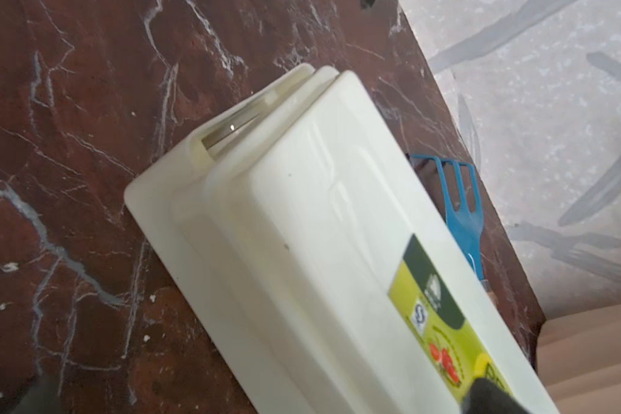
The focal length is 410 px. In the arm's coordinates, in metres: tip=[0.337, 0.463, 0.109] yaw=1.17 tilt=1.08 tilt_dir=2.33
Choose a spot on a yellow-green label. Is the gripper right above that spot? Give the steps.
Yellow-green label: pixel (421, 296)
Spot straight below the gripper: (115, 391)
Error right in the picture ≈ 0.071 m
Error up in the picture ≈ 0.028 m
Picture right, in the arm's axes = (cos(yaw), sin(yaw)) = (cos(1.17), sin(1.17)) = (0.390, 0.921)
Picture up, in the arm's axes = (-sin(yaw), cos(yaw)) = (-0.921, 0.390)
Move = error right · picture right + error up · picture up = 0.071 · (0.390, 0.921) + 0.028 · (-0.921, 0.390) = (0.002, 0.076) m
Goal = tip + move = (0.337, 0.463) + (0.002, 0.076) = (0.339, 0.539) m
Length of the move = √(0.002² + 0.076²) = 0.076 m
Lined up (within 0.02 m)? 0.076 ≥ 0.02, so no
